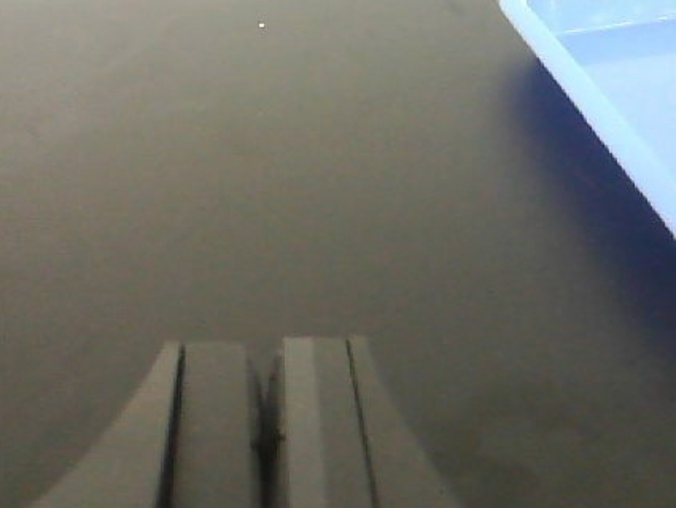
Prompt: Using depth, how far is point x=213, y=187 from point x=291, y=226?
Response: My estimate is 53 mm.

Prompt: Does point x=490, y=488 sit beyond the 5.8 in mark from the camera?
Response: yes

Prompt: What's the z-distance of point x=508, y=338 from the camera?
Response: The camera is 289 mm from point x=508, y=338.

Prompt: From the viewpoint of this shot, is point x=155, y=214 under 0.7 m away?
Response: yes

